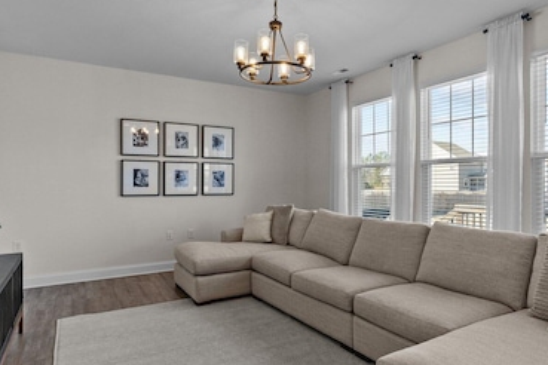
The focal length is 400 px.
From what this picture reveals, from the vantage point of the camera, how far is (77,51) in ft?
15.0

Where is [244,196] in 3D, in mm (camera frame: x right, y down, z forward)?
(-429, 221, 6114)

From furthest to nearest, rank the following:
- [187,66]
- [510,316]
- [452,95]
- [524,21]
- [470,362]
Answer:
[187,66] → [452,95] → [524,21] → [510,316] → [470,362]

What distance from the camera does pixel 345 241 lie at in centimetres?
381

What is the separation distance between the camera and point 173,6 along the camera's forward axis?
3398 mm

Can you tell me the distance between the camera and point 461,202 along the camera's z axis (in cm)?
410

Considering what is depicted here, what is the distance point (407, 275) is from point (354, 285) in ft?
1.52

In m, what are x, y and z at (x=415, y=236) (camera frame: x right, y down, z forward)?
(1.15, 0.44, 3.17)

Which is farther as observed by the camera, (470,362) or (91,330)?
(91,330)

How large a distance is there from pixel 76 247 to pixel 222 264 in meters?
2.10

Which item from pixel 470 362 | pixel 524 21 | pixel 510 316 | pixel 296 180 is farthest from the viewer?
pixel 296 180

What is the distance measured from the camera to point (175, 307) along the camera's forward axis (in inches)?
153

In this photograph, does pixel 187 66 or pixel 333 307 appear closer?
pixel 333 307

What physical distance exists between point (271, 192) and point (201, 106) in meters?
1.69

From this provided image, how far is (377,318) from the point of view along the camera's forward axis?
2497 mm

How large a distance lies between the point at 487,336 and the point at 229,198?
14.9ft

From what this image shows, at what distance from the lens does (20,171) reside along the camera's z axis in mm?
4675

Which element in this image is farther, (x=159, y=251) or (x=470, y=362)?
(x=159, y=251)

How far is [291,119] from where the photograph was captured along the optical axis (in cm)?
652

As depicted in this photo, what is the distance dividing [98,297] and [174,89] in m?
2.81

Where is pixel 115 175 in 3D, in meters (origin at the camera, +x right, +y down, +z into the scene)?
(-1.99, -0.08, 5.21)

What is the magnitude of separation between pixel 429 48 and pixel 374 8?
1299mm

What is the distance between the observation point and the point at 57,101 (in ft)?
16.0
